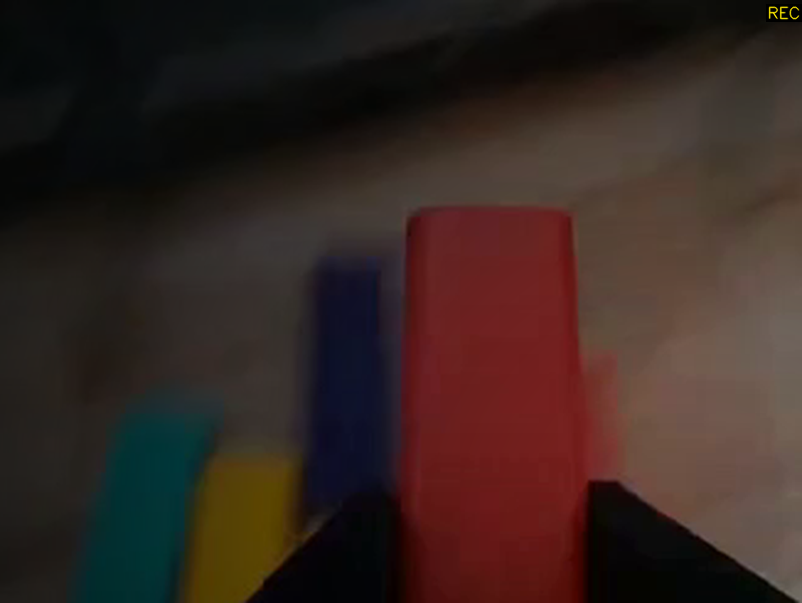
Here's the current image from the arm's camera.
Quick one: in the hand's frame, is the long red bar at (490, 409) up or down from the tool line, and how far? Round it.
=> up: 2 centimeters
